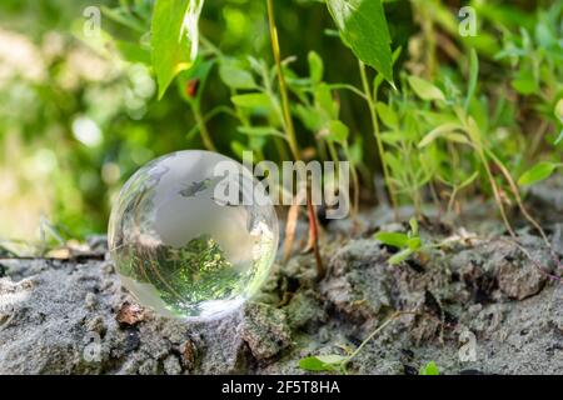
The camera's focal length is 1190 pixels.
Q: Distance from camera: which is greater, the small plant sprout located at (344,359) or the green leaf located at (472,78)?
A: the green leaf
Q: Which one is closer to the lens, the plant stem located at (378,135) or the crystal ball, in this image?
A: the crystal ball
Q: Tell me the actual length of the green leaf located at (472,78). Roughly is fine.
A: 1 inch
Q: From the small plant sprout located at (344,359), how far is the crystal ball located at (193,235)? Roughly is fine.
A: 3 inches
